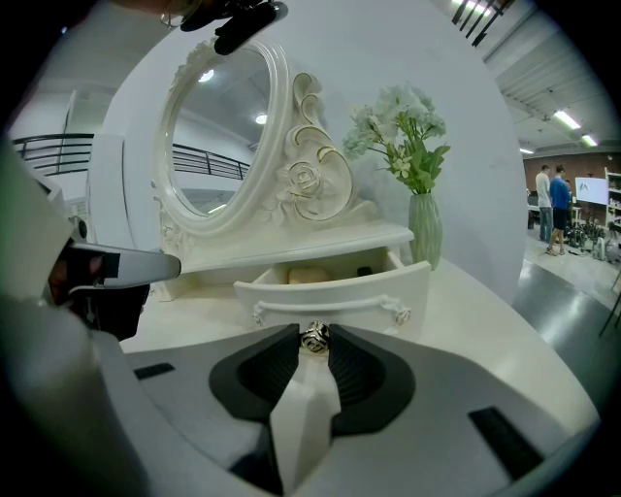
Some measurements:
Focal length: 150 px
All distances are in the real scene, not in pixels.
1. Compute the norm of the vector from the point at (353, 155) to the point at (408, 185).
87 mm.
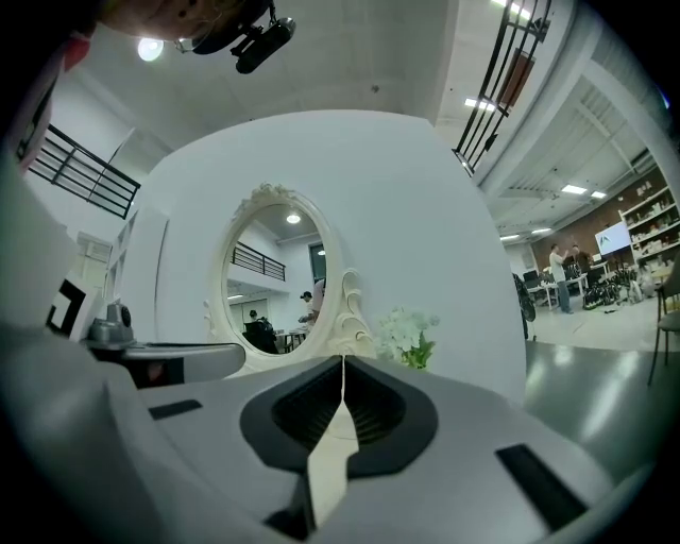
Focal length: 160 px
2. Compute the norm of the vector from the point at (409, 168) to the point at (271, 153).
697 mm.
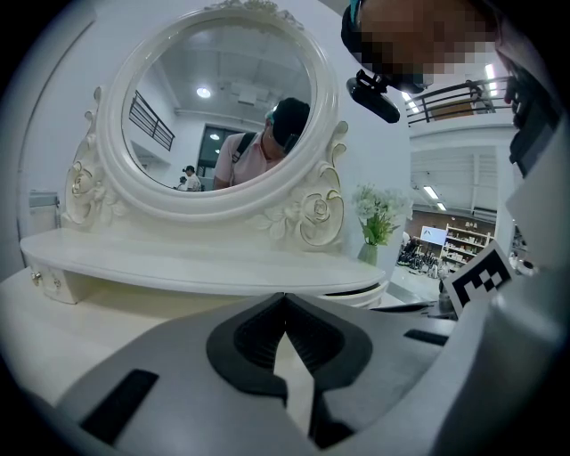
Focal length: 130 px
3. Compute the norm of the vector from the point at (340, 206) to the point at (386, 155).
352 mm.
